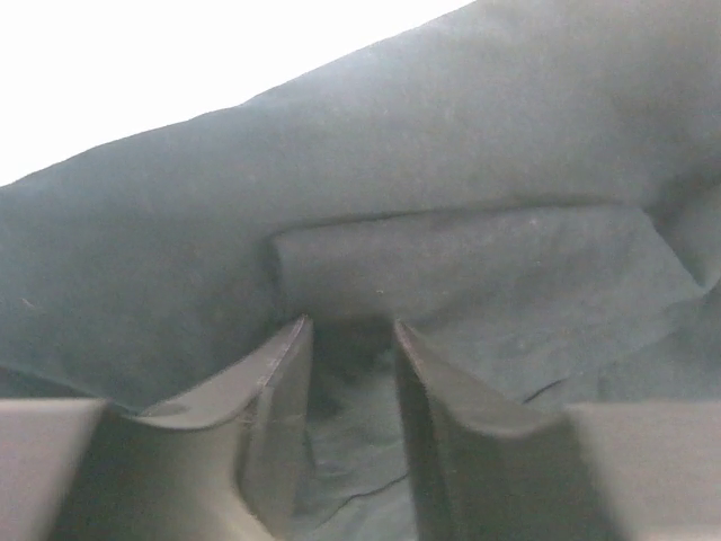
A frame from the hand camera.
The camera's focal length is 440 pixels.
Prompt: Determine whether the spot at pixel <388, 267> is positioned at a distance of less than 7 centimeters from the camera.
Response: No

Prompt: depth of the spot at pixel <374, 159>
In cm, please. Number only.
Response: 13.7

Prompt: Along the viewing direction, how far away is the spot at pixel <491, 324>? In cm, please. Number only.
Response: 16.6

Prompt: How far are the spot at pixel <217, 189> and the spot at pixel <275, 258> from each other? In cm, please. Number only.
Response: 2.6

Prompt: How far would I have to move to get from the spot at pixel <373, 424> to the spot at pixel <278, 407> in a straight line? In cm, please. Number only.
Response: 8.9

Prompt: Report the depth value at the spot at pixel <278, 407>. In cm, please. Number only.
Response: 8.0

